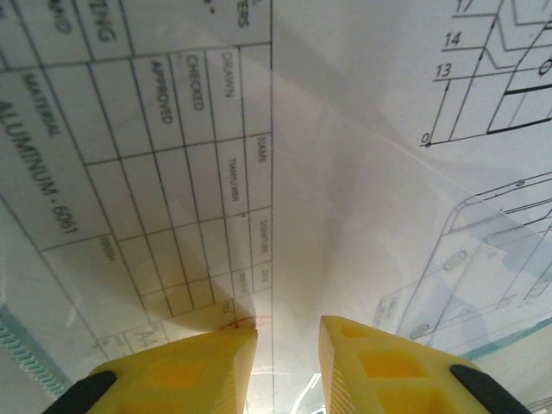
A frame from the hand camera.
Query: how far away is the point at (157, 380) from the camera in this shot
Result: 64 millimetres
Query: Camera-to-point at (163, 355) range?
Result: 71 millimetres
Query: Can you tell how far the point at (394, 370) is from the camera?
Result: 72 millimetres
